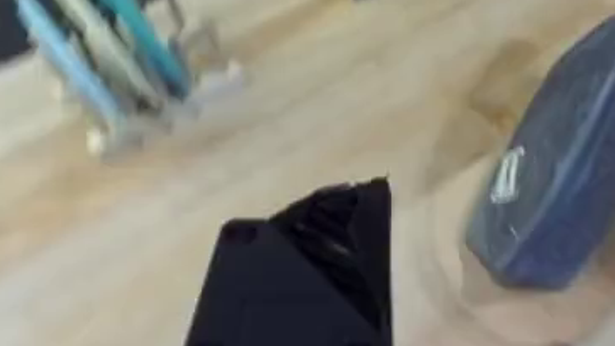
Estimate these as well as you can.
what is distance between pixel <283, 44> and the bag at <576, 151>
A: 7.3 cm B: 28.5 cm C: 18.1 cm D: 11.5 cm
B
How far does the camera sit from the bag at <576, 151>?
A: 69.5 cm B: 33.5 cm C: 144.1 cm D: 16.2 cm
B
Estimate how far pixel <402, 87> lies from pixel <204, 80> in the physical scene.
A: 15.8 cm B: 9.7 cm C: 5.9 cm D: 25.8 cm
A
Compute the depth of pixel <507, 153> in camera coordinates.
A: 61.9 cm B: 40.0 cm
B
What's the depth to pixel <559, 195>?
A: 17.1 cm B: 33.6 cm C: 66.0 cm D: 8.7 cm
B
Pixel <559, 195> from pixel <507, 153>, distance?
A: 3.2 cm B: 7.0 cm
B
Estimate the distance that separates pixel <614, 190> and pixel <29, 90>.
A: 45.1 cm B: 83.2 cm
A
